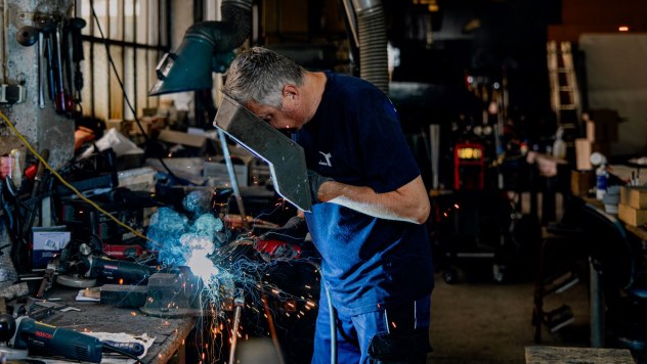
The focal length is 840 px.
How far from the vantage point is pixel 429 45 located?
14.6m

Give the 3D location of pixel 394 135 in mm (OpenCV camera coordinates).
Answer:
(215, -141, 2557)

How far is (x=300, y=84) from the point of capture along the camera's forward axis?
8.46 ft

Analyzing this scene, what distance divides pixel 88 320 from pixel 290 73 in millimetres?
1059

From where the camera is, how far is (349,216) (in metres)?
2.67

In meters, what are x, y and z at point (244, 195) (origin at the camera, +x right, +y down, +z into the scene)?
(-0.41, 0.07, 4.38)

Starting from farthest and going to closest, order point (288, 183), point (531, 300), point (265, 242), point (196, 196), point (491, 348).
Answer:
point (531, 300), point (491, 348), point (196, 196), point (265, 242), point (288, 183)

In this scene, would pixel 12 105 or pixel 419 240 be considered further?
pixel 12 105

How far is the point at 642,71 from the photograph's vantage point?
43.2 ft

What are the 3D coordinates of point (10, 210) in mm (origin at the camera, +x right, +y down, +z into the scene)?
(-1297, 117, 3459)

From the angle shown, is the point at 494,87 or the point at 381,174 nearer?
the point at 381,174

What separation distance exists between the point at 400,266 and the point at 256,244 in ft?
2.81

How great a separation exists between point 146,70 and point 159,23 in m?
0.68

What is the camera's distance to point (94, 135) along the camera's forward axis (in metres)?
5.25

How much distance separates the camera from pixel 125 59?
21.9ft

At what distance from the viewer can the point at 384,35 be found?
4802 mm

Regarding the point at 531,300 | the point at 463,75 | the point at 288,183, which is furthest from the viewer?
the point at 463,75

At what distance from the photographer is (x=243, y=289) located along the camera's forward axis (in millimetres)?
3108

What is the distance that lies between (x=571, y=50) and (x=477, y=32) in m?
4.95

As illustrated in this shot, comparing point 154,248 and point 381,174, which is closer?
point 381,174

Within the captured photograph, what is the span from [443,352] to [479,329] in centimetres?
61

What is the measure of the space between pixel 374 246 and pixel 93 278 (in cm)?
122

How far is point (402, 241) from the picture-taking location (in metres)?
2.65
